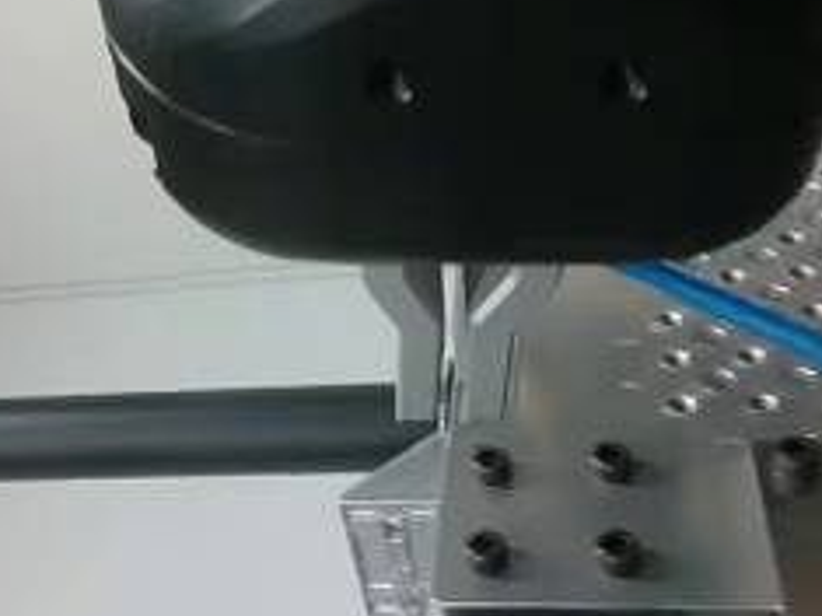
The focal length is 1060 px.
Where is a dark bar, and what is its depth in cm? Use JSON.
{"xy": [239, 432], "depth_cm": 35.8}
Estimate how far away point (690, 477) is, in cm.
26.3
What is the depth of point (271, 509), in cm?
128.1
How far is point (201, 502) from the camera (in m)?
1.309
